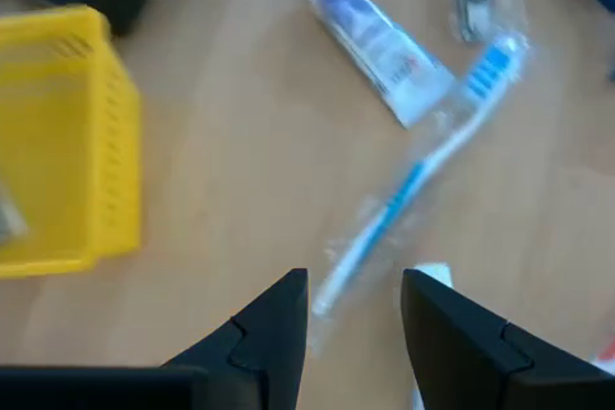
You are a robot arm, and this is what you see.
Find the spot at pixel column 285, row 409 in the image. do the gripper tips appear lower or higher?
Higher.

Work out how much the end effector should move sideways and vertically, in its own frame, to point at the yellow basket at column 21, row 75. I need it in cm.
Left 16.0 cm; up 5.1 cm.

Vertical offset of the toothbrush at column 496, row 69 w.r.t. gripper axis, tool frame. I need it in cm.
Up 5.3 cm.

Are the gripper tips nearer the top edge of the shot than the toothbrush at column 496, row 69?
No.

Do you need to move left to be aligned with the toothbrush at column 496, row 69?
No.

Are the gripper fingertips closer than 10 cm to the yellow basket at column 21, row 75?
No.

